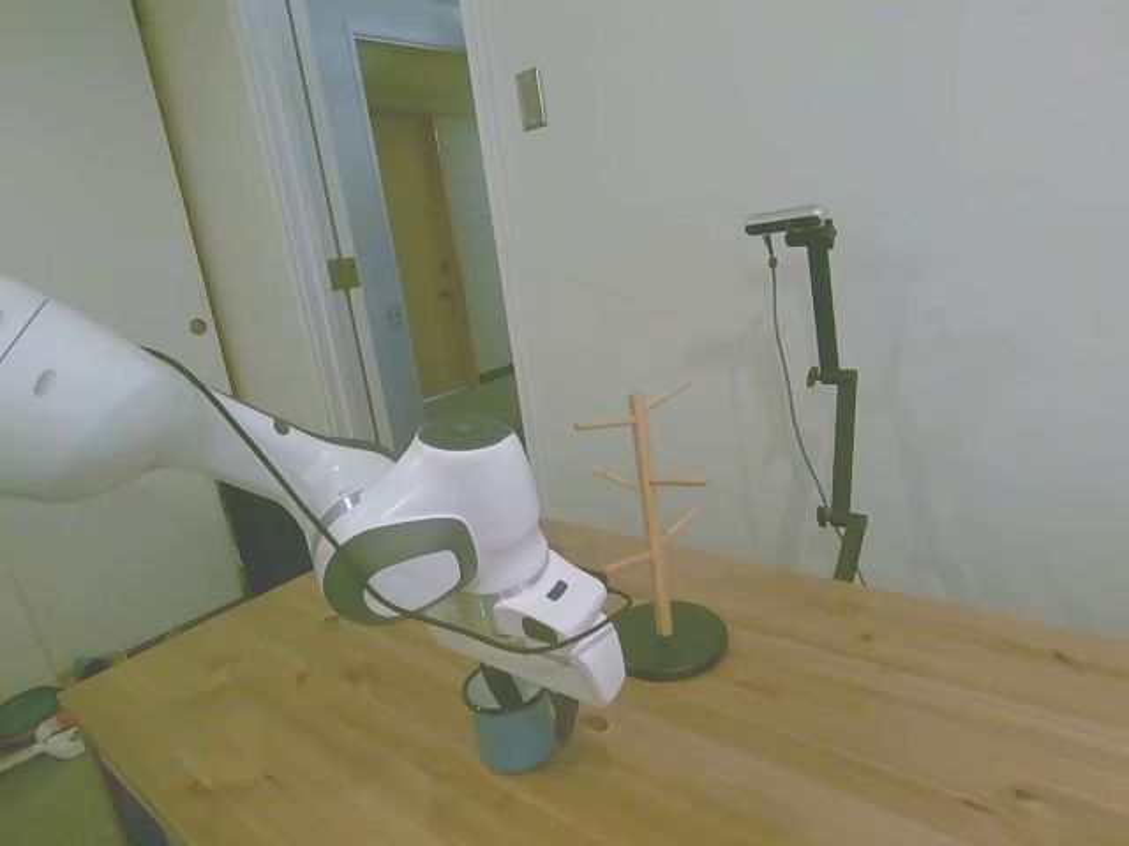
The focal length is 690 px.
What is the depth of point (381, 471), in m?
0.559
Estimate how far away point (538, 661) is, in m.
0.597
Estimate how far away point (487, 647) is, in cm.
63.0
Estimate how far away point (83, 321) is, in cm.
38.8
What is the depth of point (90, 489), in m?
0.400
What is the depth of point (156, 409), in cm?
40.8
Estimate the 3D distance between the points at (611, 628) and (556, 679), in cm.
7.1
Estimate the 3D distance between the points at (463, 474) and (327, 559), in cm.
11.0
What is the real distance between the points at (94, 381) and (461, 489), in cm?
23.2
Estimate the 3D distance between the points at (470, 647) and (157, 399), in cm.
36.0
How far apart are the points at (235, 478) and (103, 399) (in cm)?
16.8
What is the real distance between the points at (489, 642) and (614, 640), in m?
0.121
